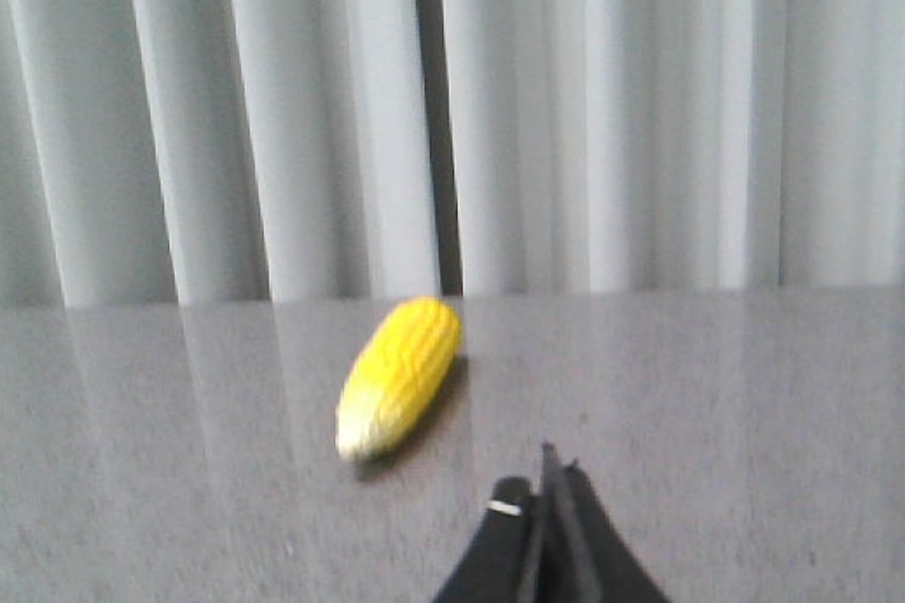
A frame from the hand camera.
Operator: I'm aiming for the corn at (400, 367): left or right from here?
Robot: left
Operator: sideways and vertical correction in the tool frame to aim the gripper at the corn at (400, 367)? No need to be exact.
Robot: left 0.08 metres, then down 0.13 metres
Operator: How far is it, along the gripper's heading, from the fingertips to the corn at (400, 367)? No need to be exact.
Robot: about 0.34 metres
